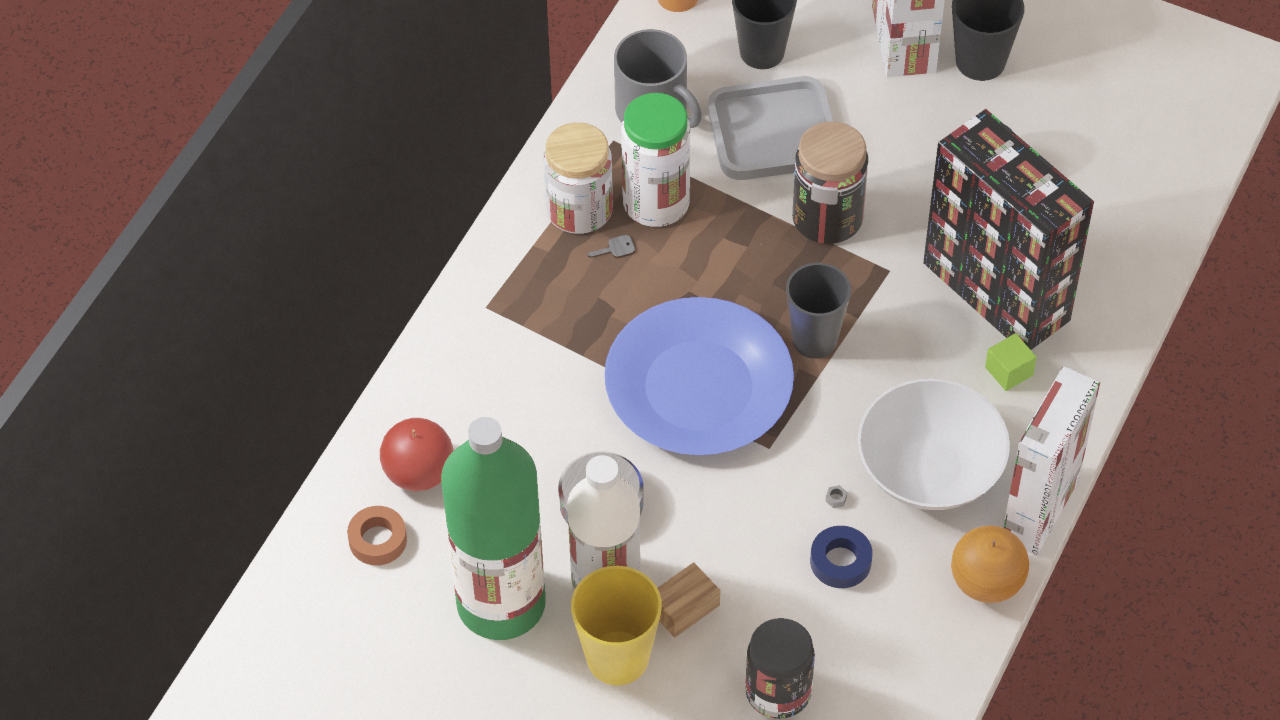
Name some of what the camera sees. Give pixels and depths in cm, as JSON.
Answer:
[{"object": "plate", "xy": [699, 376], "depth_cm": 306.2}, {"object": "jar", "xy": [830, 182], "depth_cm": 306.9}]

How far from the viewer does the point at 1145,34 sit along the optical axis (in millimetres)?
3317

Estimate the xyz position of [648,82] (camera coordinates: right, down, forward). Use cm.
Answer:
(0.9, -30.6, 327.9)

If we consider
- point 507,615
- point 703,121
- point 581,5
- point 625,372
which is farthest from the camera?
point 581,5

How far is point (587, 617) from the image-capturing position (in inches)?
112.29

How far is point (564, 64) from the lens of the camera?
4489mm

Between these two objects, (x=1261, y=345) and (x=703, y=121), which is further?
(x=1261, y=345)

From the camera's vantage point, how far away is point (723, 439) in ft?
9.87

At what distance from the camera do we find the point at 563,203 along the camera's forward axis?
3.12 meters

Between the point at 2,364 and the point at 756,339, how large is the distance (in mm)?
1515

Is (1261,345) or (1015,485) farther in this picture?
(1261,345)

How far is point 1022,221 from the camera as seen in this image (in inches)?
115.19

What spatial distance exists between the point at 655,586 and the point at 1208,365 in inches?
62.59

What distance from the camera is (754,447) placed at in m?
3.02

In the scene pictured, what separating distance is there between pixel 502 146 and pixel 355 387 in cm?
40.5

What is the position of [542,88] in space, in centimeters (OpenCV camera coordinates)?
(-13.2, -36.7, 402.1)

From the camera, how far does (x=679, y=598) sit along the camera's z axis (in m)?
2.88

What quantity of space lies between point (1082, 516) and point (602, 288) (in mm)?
1151
